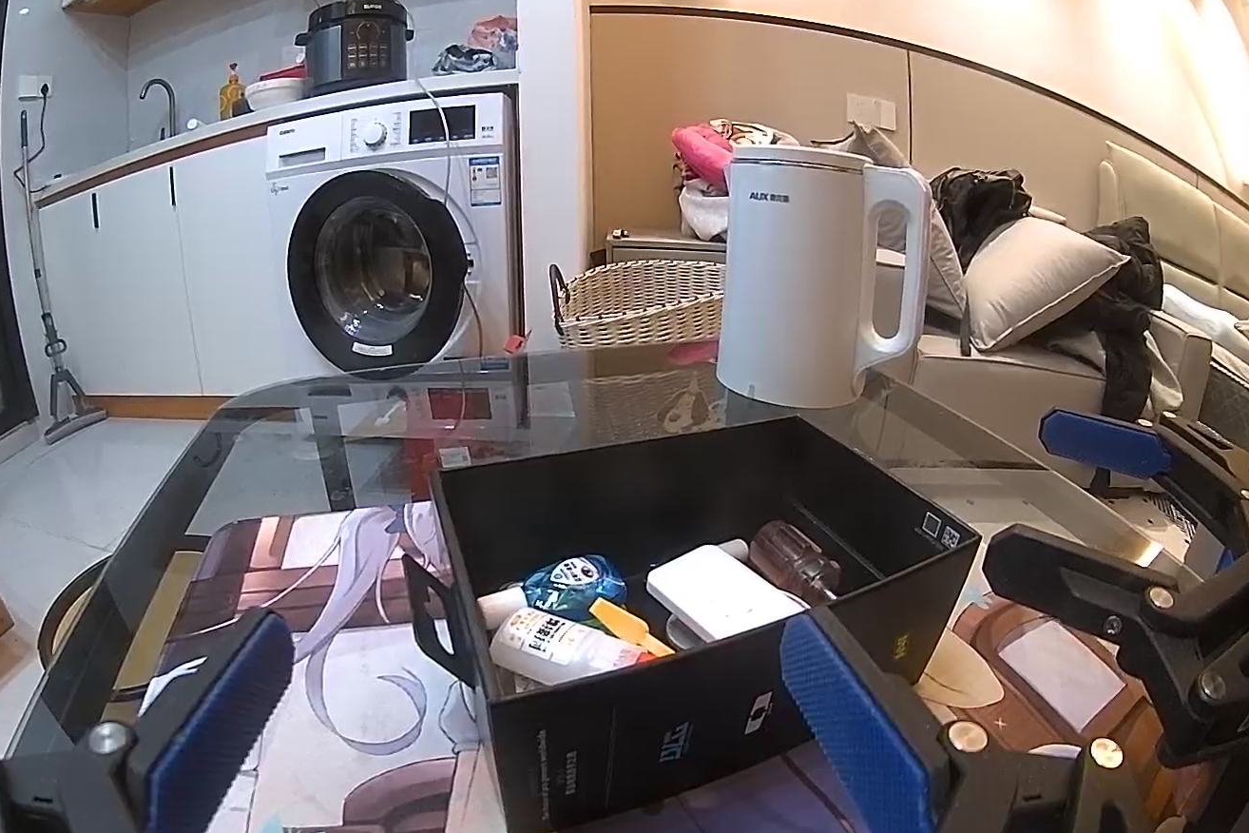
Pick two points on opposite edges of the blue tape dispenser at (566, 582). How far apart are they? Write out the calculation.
Physical size ~ 3.7 cm
Edges: (534, 572), (625, 600)
Apparent size = sqrt((625 - 534)**2 + (600 - 572)**2) = 95 px
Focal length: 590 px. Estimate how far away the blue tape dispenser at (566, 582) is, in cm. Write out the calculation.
Depth = focal length * physical size / apparent size = 590 * 3.7 / 95 = 23.0 cm
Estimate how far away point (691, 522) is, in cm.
26.4
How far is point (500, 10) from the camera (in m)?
1.453
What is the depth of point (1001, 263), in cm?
101.0
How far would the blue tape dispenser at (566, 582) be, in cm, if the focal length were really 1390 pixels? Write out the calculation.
Depth = focal length * physical size / apparent size = 1390 * 3.7 / 95 = 54.1 cm
